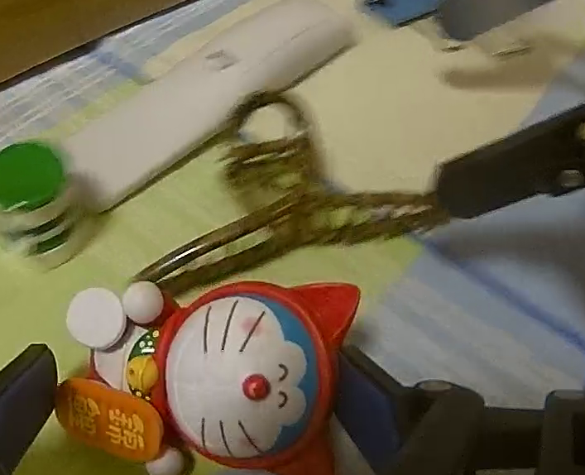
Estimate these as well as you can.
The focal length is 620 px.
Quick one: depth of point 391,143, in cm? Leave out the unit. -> 24
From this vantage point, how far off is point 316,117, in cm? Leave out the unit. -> 25
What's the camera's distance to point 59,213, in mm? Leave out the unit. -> 184
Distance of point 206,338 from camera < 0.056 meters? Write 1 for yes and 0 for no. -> 0
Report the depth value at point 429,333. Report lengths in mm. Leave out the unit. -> 190
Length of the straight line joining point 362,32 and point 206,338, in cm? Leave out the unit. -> 20
